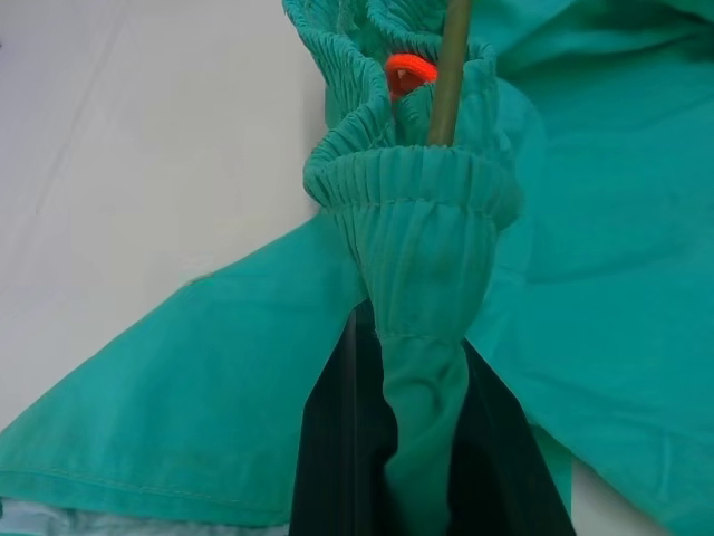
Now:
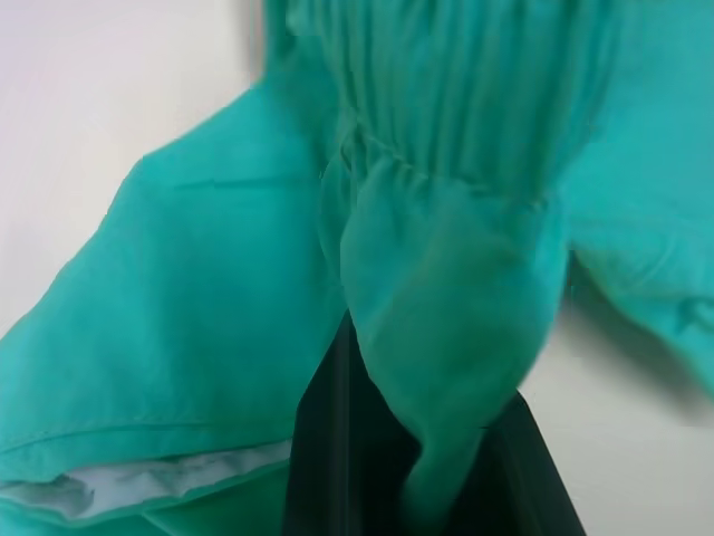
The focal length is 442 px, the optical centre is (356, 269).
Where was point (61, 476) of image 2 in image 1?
out of view
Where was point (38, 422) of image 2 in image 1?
out of view
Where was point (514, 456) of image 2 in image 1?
on the gripper
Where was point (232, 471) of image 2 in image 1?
out of view
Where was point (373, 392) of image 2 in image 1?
on the gripper
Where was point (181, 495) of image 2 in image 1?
out of view
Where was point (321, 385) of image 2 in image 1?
on the gripper
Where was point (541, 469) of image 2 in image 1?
on the gripper
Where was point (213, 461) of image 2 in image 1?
out of view
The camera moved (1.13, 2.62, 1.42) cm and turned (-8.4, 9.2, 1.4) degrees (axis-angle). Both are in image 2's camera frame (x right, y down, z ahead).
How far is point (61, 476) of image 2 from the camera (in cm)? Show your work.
In image 1: out of view, so can't triangulate
Estimated depth ≈ 9.3 cm
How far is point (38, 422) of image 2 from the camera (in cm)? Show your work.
In image 1: out of view, so can't triangulate
Estimated depth ≈ 9.3 cm
